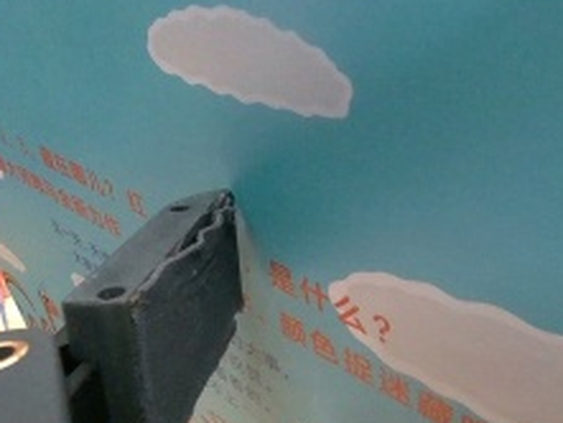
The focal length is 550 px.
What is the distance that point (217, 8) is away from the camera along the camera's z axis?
8.3 cm

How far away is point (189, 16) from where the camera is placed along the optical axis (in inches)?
3.49

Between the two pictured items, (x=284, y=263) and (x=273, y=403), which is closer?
(x=284, y=263)

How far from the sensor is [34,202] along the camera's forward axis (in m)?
0.216

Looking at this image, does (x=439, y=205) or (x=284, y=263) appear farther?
(x=284, y=263)

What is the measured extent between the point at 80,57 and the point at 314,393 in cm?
9.0

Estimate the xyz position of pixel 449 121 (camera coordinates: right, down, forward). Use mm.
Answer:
(19, -10, 60)

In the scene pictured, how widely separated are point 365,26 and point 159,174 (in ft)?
0.241

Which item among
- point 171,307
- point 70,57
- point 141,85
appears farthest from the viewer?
point 70,57

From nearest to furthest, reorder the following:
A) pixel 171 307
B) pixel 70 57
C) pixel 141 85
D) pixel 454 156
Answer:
pixel 454 156, pixel 171 307, pixel 141 85, pixel 70 57

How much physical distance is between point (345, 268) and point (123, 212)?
9.2cm

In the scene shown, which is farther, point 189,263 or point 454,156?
point 189,263

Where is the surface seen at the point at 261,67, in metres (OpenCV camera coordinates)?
(-0.003, -0.021, 0.082)

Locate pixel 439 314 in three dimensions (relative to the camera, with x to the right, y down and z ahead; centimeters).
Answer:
(2.2, 1.4, 7.4)

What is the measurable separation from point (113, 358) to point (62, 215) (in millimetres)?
137

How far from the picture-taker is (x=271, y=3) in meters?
0.075

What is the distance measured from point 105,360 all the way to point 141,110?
0.057 m

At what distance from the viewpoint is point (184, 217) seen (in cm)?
9.2

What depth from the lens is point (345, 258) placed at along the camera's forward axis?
86 mm

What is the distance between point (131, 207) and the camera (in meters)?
0.155

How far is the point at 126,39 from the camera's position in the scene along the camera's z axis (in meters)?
0.105

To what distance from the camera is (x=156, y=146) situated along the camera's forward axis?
0.120 meters

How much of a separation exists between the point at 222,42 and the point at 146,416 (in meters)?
0.054
